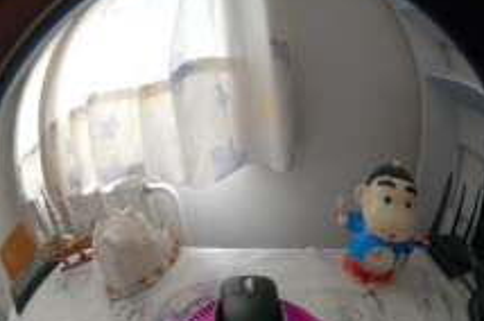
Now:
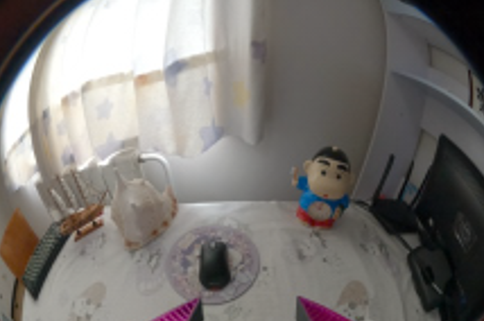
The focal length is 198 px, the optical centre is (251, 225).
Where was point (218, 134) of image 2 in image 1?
[238, 161]
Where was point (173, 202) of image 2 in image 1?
[174, 244]
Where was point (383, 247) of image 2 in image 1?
[446, 298]
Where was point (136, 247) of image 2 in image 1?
[118, 296]
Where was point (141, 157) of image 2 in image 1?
[147, 186]
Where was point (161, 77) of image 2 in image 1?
[168, 88]
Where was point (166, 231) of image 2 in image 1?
[158, 282]
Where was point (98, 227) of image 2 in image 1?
[87, 261]
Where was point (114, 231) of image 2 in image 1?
[98, 270]
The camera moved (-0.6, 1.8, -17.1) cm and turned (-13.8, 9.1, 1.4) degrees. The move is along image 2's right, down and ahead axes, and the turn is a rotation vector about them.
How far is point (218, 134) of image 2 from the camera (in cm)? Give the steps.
Match in image 1: (238, 161)
Lens distortion: too large to triangulate
Estimated depth: about 63.8 cm
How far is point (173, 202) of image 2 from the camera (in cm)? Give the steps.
Match in image 1: (174, 244)
Lens distortion: too large to triangulate
Estimated depth: about 57.2 cm
